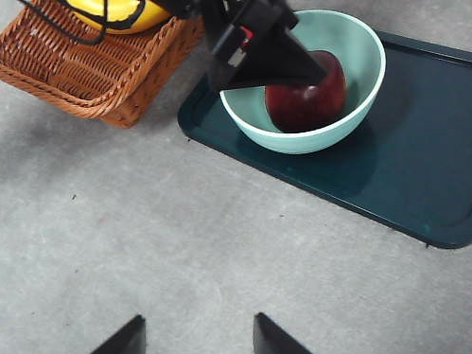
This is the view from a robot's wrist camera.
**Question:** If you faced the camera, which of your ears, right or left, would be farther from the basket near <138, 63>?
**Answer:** Left

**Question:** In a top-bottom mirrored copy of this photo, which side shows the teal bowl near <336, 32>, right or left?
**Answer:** Right

